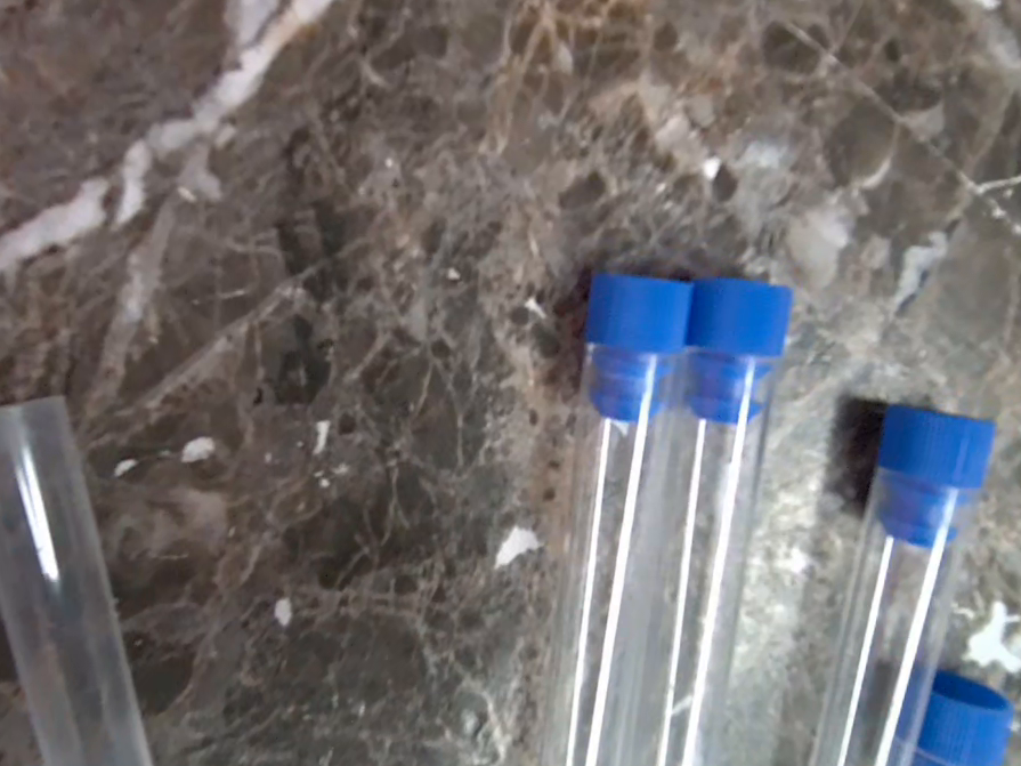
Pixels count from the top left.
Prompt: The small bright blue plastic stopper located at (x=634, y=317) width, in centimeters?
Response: 1.3 cm

